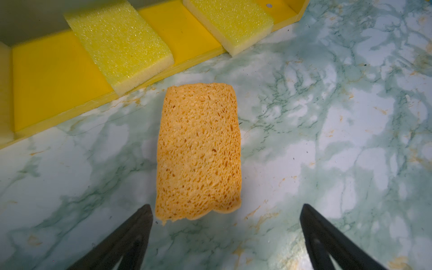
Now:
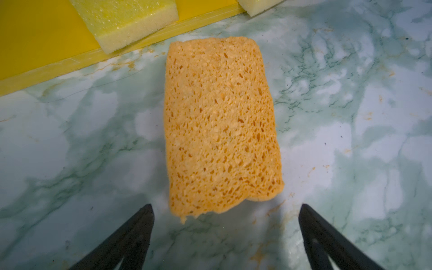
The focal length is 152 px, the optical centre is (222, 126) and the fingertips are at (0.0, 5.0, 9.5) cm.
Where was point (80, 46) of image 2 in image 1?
[98, 90]
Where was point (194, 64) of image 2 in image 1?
[184, 104]
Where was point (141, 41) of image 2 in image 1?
[145, 82]
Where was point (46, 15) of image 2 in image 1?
[72, 68]
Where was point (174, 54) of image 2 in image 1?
[170, 96]
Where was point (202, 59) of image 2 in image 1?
[190, 100]
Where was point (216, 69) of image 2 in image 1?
[200, 108]
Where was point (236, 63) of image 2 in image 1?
[216, 104]
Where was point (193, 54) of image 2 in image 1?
[184, 96]
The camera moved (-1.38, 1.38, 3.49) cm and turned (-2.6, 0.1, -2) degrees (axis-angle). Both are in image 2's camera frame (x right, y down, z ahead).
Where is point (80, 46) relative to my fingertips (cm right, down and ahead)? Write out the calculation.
In image 1: (98, 90)
Lens distortion: small
With the camera's turn undone = (98, 90) rotated by (2.6, -0.1, 2) degrees = (97, 78)
Parallax in y = 78 - 46 = 32 px
Pixels from centre = 78 - 126 = -48 px
Depth = (focal length × move down - pixels from centre × move ahead) / parallax = (152 × 1.38 - (-48) × 3.49) / 32 = (209.76 - (-167.52)) / 32 = 377.28 / 32 = 11.8 cm
Right of the camera ≈ -11.2 cm
Down from the camera ≈ -5.9 cm
From the fingertips = (right, down, depth) - fingertips = (-11.2, -5.9, 11.8) - (0.0, 5.0, 9.5) = (-11.2, -10.9, 2.3) cm
Is that point where the fingertips would close? no
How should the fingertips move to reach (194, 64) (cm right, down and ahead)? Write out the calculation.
In image 1: (184, 104)
Lens distortion: small, but non-square pixels can throw off triangulation
Depth ≈ 11.0 cm
Right of the camera ≈ -2.1 cm
Down from the camera ≈ -4.2 cm
From the fingertips = (right, down, depth) - fingertips = (-2.1, -4.2, 11.0) - (0.0, 5.0, 9.5) = (-2.1, -9.2, 1.5) cm
Is that point where the fingertips would close? no
